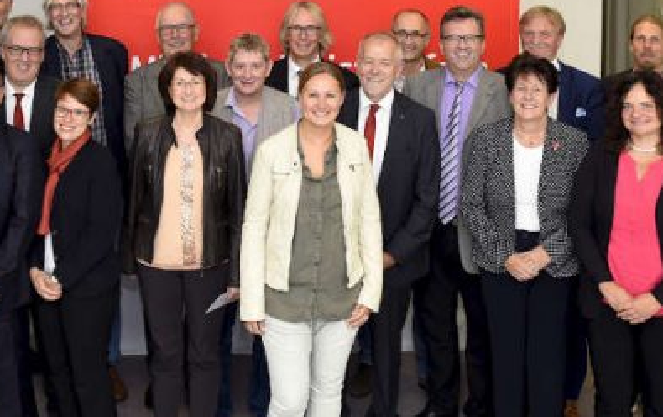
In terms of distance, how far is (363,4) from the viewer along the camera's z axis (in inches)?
226

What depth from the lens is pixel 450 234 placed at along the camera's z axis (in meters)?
4.59

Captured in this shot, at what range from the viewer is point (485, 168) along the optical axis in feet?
13.7

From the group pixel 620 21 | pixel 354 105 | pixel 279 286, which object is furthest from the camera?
pixel 620 21

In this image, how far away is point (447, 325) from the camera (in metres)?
4.84

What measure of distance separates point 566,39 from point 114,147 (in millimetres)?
2518

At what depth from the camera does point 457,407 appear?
16.2 feet

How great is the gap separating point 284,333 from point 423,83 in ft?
4.59

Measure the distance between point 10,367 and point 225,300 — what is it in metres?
0.79

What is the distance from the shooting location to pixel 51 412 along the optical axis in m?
4.52

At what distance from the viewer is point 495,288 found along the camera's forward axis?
4213 millimetres

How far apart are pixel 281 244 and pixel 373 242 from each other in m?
0.33

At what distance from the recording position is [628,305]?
12.4ft

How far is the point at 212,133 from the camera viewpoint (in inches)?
161

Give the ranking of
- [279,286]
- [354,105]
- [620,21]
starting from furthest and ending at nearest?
[620,21]
[354,105]
[279,286]

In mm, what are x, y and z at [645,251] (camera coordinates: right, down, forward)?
(995, 137, 3799)

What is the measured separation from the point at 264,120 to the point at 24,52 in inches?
39.0

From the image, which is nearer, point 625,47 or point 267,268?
point 267,268

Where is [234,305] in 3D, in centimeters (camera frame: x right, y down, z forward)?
(-39, 39, 470)

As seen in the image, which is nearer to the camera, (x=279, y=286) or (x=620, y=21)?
(x=279, y=286)

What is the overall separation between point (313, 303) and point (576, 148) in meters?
1.07

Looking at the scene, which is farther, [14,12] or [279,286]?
[14,12]

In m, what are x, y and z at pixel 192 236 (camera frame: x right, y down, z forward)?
(-0.49, 0.10, 4.06)
